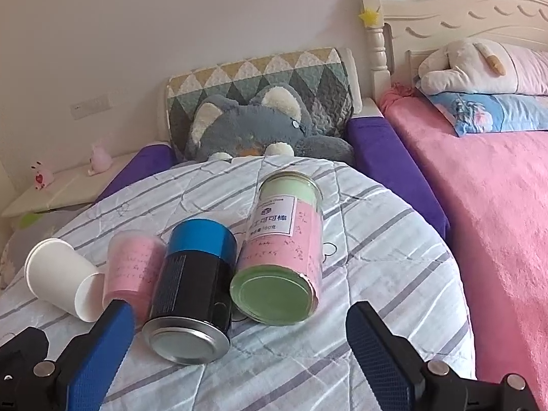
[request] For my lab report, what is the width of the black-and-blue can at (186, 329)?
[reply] 0.054 m
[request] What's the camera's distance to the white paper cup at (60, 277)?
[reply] 0.271 m
